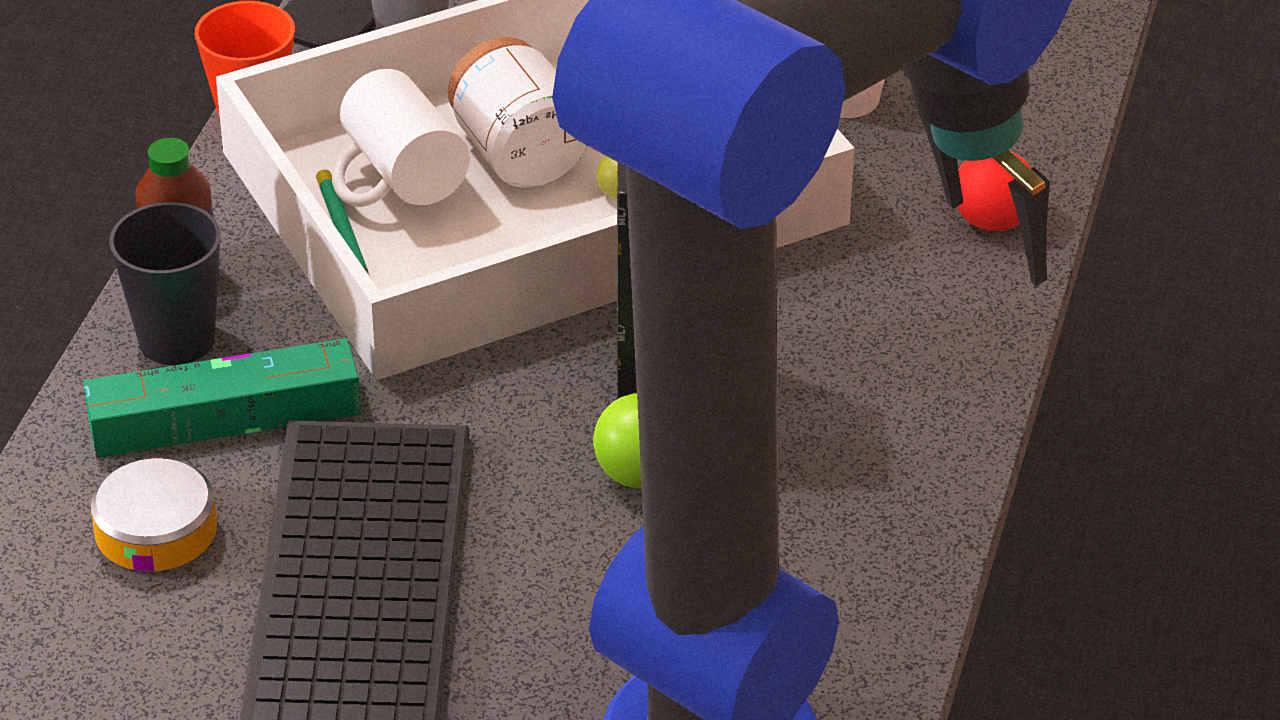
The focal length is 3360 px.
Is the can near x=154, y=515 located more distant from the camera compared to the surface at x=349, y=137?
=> No.
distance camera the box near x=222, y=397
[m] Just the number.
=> 2.39
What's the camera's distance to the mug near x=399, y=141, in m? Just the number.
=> 2.54
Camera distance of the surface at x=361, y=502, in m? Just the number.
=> 2.34
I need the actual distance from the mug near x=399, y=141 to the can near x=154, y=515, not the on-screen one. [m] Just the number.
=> 0.39
